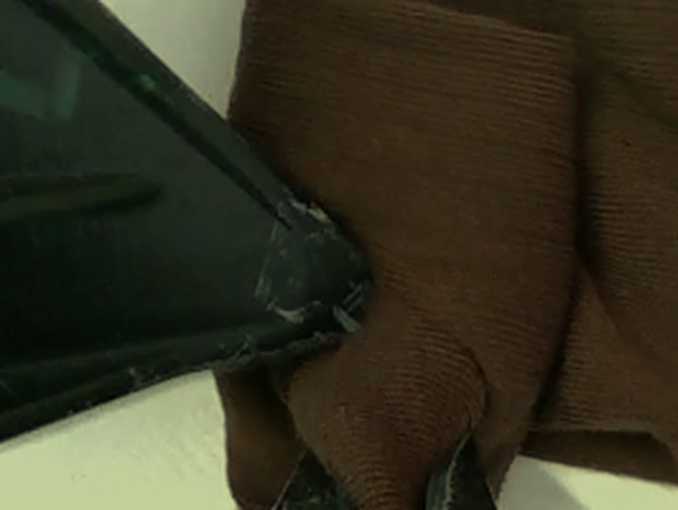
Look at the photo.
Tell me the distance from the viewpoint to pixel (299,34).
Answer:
around 140 millimetres
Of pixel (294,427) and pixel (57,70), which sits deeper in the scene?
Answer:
pixel (294,427)
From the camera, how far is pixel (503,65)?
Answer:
around 135 millimetres
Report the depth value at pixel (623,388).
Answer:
around 139 millimetres
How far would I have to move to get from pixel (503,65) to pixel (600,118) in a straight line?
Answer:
around 17 millimetres
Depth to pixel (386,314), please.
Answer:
around 137 millimetres
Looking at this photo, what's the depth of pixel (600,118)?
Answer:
around 140 millimetres
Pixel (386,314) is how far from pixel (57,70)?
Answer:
around 54 millimetres
